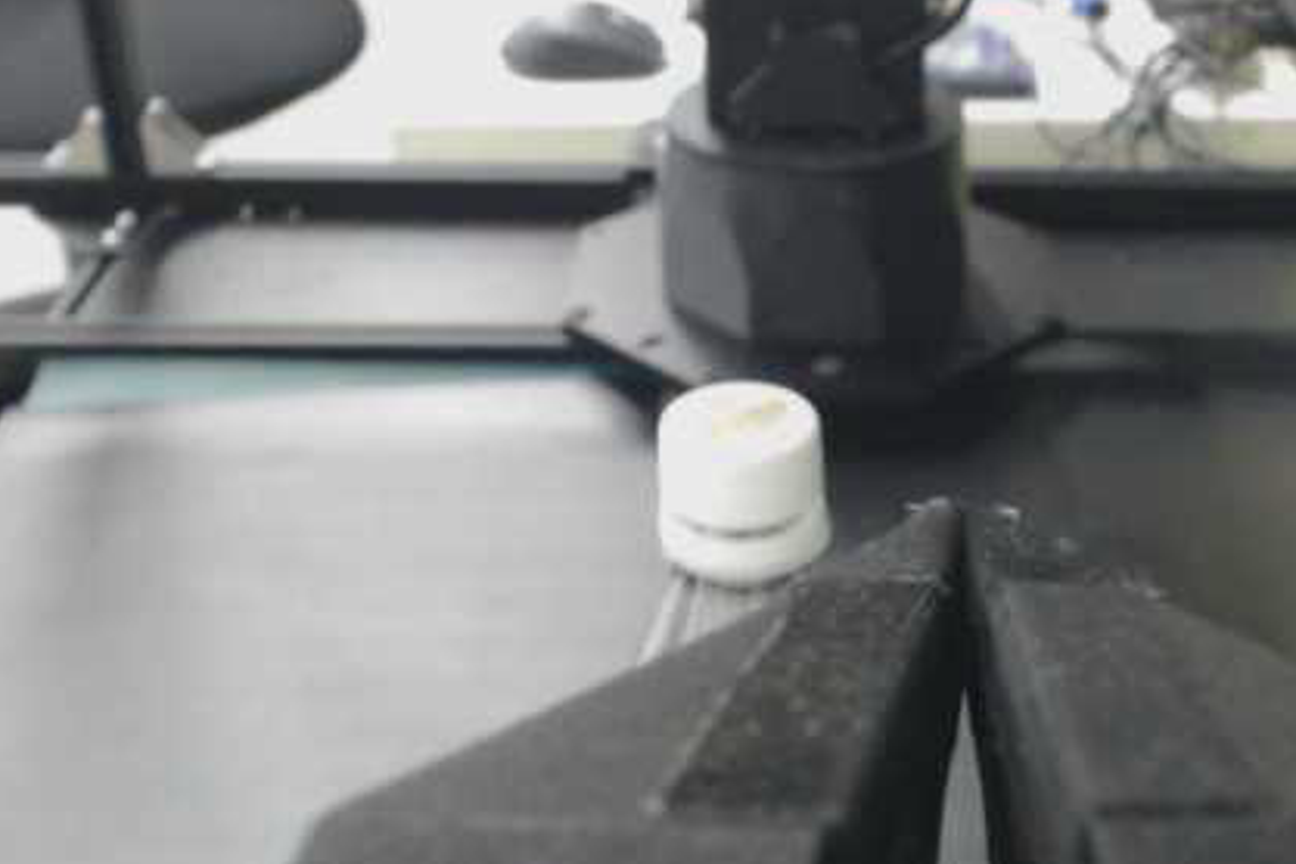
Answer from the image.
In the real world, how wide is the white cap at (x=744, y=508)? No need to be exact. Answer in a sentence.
Measured across, the white cap at (x=744, y=508) comes to 32 millimetres.
